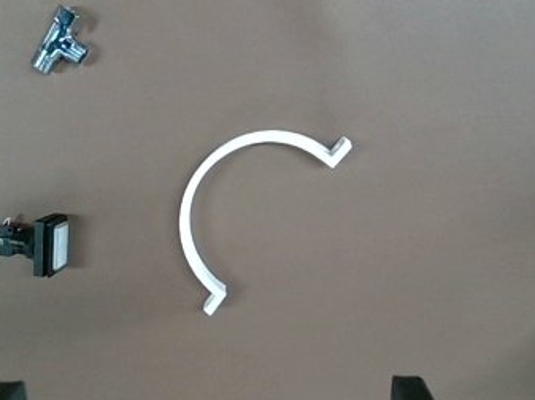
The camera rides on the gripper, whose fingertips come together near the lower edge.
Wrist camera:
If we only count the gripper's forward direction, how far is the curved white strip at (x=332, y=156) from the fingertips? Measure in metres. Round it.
About 0.38 metres along the axis.

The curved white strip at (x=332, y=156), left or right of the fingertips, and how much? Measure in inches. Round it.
3 inches to the right, roughly.

